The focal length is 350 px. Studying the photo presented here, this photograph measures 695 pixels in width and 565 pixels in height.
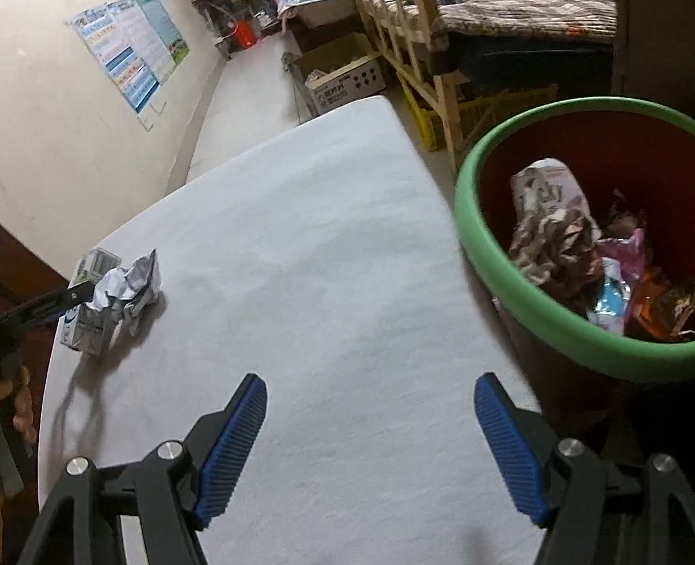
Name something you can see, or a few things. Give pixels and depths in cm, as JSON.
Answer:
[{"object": "carton", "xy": [88, 323], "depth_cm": 28.1}, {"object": "table", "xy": [316, 271], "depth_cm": 25.8}]

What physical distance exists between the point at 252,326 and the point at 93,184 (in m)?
1.012

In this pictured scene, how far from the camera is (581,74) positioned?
20.00 inches

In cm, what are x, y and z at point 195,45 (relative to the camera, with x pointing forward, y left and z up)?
(196.5, 114.3, 171.7)

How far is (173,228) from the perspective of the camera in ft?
1.216

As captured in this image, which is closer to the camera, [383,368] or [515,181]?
[383,368]

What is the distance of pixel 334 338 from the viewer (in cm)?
22.3

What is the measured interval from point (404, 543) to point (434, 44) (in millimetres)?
692

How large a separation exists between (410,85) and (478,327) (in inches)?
38.87

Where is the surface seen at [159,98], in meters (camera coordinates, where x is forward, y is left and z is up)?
(1.367, 0.932, 0.892)

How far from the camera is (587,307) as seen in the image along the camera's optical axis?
19.6 cm

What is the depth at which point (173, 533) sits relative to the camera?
0.048 m

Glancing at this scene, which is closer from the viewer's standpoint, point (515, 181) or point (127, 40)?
point (515, 181)

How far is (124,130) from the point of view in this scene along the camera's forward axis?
1074mm

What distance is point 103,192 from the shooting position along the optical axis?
35.67 inches

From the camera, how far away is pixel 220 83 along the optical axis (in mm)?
2159

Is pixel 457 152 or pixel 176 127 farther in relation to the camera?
pixel 176 127

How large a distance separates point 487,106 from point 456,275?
660 millimetres
